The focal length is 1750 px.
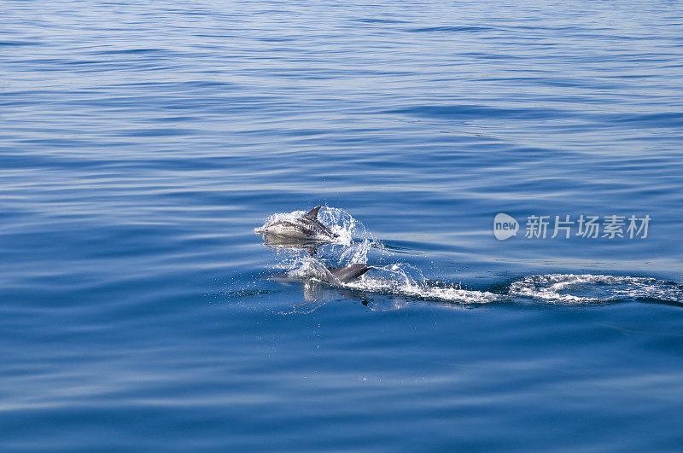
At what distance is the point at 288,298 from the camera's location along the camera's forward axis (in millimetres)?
17991

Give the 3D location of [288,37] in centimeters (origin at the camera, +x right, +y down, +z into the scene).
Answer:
(-219, -779, 7209)

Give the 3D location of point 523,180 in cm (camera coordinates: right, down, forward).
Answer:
(291, -74, 2797)

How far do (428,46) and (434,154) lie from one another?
3284cm

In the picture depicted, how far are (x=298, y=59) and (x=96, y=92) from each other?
45.2 ft

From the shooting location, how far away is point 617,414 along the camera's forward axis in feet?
42.3

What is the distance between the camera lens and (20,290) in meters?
18.3

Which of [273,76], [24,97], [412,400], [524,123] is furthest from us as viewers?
[273,76]

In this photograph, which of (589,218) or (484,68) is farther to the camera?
(484,68)

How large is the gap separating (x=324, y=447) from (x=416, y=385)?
6.76ft

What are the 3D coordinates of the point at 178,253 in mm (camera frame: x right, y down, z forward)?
(-1962, 328, 21055)

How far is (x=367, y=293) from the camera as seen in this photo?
18.2 meters

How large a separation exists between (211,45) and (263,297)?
4925 cm

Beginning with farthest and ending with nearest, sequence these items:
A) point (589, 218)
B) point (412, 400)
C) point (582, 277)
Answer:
point (589, 218) > point (582, 277) > point (412, 400)

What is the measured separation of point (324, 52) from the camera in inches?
2446

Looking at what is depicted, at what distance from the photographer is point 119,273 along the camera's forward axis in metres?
19.4

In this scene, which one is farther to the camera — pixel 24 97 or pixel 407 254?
pixel 24 97

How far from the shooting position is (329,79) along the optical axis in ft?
165

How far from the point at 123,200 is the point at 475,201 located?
5199mm

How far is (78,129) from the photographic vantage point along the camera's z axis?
36.6m

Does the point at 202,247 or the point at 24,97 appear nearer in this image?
the point at 202,247

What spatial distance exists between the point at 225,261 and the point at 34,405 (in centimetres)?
741

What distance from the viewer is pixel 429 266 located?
19.8 metres
